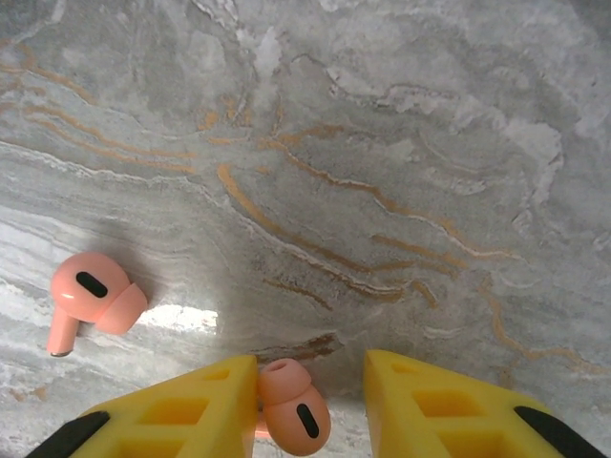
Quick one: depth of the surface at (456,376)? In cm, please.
7.6 cm

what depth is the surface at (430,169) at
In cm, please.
8.3 cm

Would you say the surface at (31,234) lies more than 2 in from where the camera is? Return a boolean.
True

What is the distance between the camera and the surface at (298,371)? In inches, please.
3.6 in

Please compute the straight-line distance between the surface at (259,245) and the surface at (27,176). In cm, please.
6.2 cm

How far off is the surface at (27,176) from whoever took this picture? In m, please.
0.093 m

